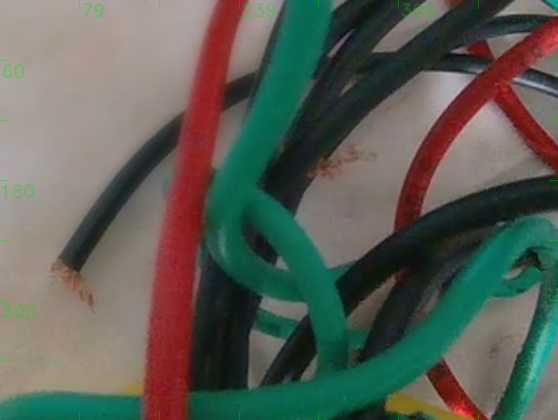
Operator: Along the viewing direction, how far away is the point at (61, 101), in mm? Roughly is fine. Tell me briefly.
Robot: 97 mm.
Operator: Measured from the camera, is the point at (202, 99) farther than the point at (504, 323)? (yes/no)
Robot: no
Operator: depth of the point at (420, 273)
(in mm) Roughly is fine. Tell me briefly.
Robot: I'd say 68 mm.
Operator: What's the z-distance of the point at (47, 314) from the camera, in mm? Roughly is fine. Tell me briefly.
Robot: 94 mm or so.
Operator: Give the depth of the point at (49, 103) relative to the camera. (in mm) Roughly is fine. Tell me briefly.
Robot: 97 mm, roughly.
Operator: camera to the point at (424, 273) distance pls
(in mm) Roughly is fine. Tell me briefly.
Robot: Roughly 68 mm.
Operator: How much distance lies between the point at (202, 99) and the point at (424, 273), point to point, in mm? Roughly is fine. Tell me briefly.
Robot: Roughly 26 mm.
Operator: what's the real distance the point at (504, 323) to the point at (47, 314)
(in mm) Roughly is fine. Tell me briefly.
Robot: Roughly 70 mm in a straight line.
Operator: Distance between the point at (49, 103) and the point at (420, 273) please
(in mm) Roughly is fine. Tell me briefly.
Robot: Roughly 57 mm in a straight line.
